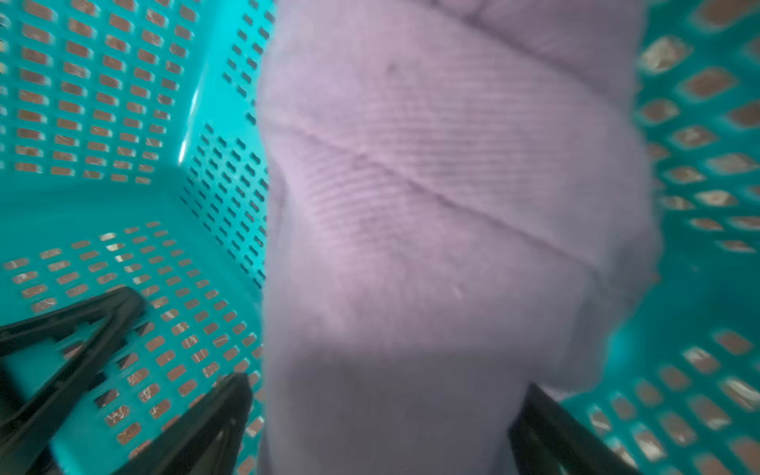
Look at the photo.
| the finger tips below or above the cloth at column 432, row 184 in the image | Below. |
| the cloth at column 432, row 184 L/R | Right. |
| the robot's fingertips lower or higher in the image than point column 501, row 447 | Higher. |
